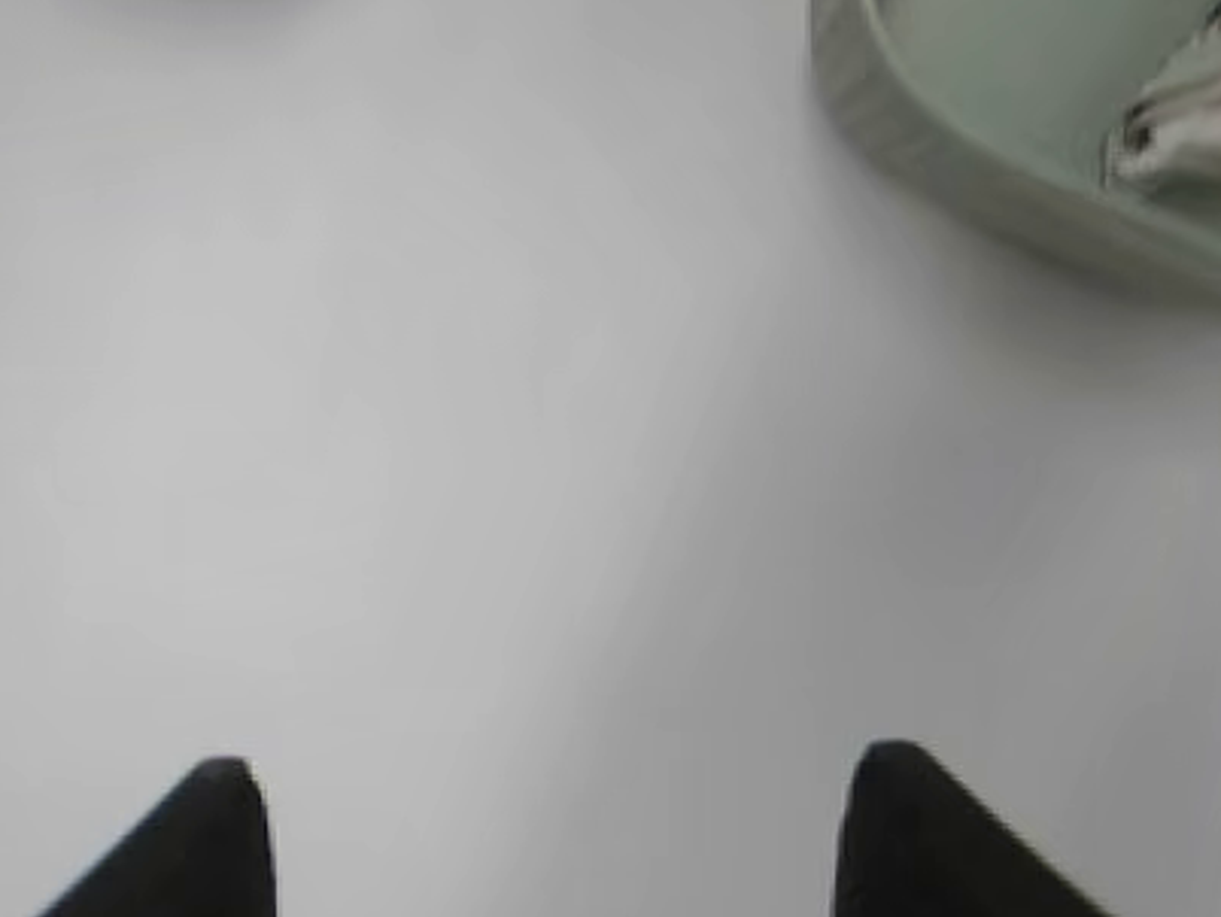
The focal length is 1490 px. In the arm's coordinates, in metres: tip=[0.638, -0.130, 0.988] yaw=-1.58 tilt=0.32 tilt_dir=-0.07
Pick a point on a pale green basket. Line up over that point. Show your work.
Pale green basket: at (988, 19)
Where the gripper would land: (529, 571)
Gap right in the picture ≈ 0.097 m
Gap up in the picture ≈ 0.116 m
Picture right, in the arm's axes = (cos(yaw), sin(yaw)) = (cos(-1.58), sin(-1.58)) = (-0.009, -1.000)
Picture up, in the arm's axes = (-sin(yaw), cos(yaw)) = (1.000, -0.009)
Move = gap right · picture right + gap up · picture up = 0.097 · (-0.009, -1.000) + 0.116 · (1.000, -0.009) = (0.115, -0.098) m
Target = tip + move = (0.638, -0.130) + (0.115, -0.098) = (0.753, -0.228) m
Distance to move = √(0.115² + (-0.098)²) = 0.151 m
Already lined up (within 0.02 m)? 0.151 ≥ 0.02, so no
